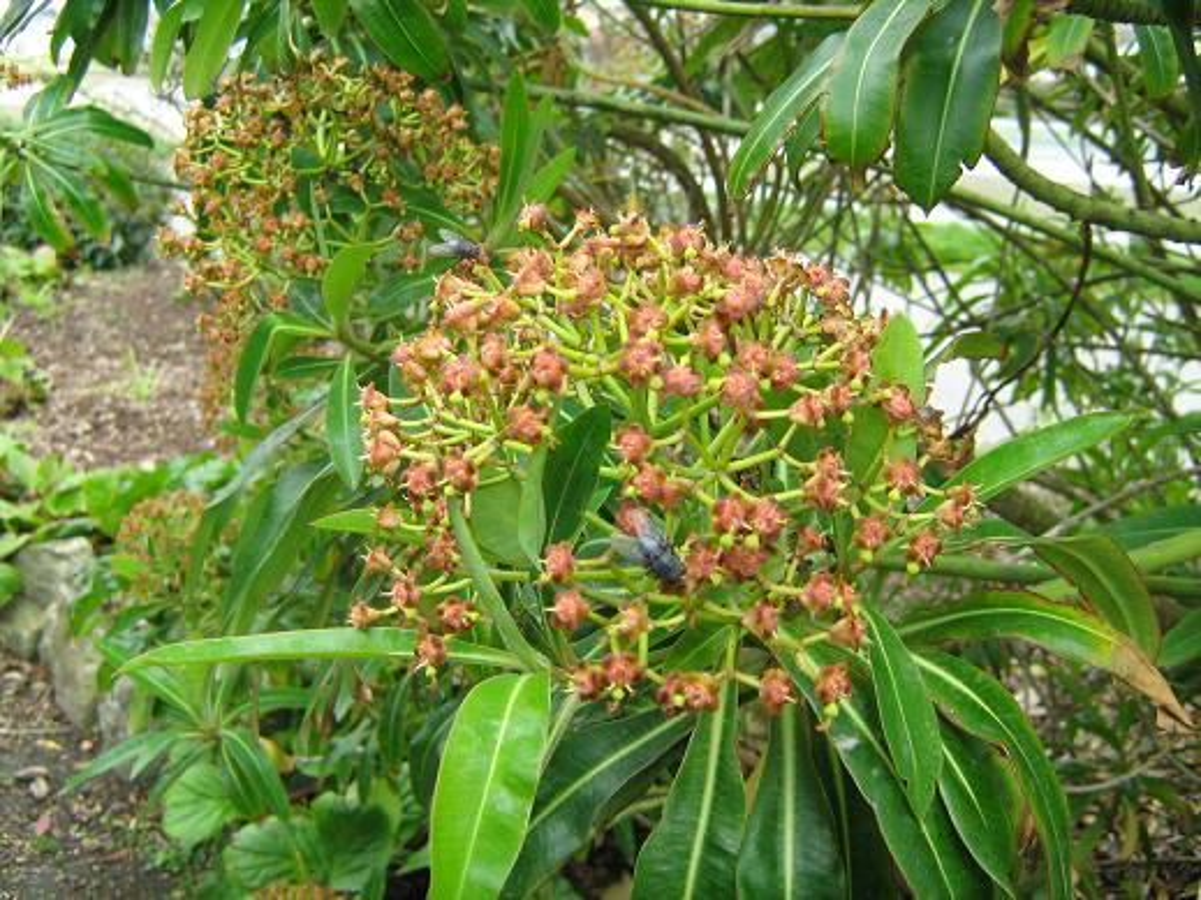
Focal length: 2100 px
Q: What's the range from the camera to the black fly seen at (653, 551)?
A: 10.9 in.
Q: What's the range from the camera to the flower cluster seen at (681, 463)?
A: 12.0 in.
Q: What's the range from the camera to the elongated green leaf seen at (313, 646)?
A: 11.0 in.
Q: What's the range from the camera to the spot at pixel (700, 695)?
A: 11.1 in.
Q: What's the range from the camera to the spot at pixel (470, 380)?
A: 11.2 in.
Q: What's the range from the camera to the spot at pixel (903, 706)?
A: 11.5 in.
